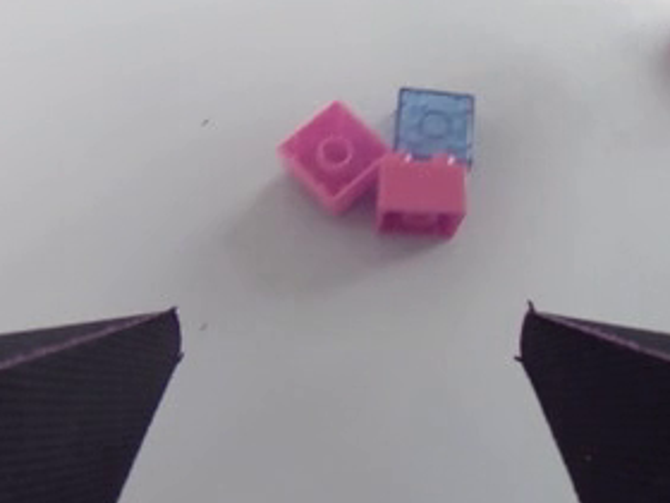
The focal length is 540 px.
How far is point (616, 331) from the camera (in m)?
0.08
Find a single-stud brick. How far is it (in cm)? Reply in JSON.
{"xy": [331, 152], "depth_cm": 20.9}
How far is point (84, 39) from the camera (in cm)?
25.7
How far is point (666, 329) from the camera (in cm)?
19.6
